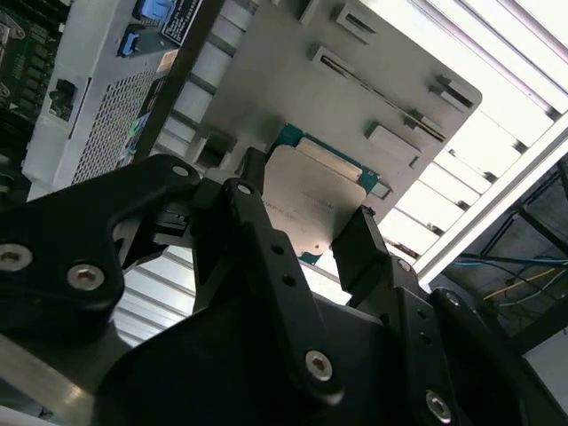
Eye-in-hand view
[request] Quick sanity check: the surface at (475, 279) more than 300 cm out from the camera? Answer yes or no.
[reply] no
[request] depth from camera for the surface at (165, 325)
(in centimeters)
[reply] 47.4 cm
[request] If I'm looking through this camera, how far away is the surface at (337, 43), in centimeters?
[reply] 30.5 cm
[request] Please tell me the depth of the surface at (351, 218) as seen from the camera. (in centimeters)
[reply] 14.7 cm
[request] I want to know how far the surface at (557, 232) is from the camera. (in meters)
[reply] 1.335 m
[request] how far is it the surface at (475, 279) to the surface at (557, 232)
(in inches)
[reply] 13.6 in
